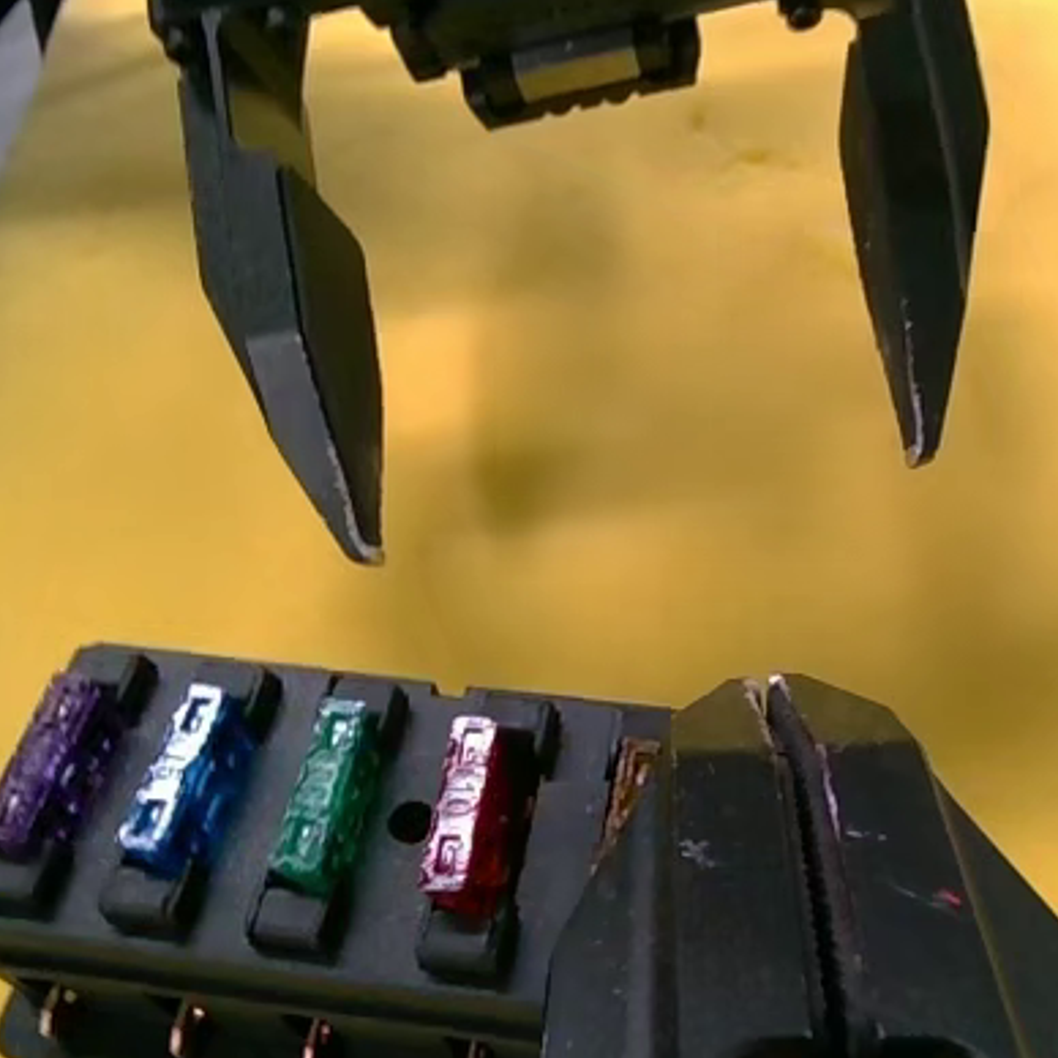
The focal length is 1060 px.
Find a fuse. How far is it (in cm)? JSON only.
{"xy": [339, 773], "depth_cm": 11.6}
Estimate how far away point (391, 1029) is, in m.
0.113
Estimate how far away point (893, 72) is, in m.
0.135
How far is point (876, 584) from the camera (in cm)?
15.5
